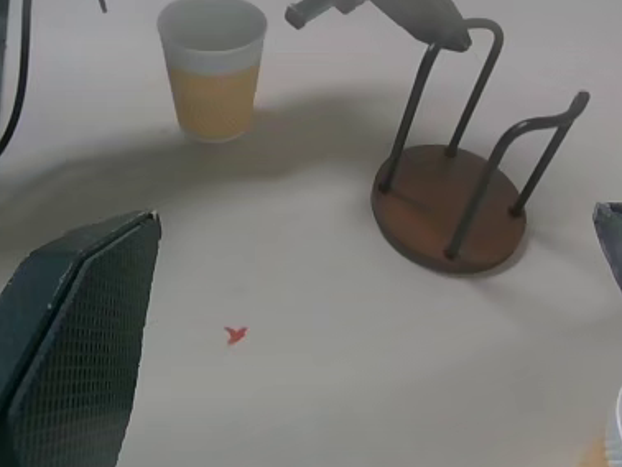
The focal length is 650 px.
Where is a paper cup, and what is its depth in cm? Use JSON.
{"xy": [209, 32], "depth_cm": 45.4}
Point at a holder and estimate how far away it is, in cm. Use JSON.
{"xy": [448, 208], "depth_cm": 43.9}
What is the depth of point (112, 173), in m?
0.435
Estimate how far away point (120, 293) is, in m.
0.084
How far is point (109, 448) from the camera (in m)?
0.079
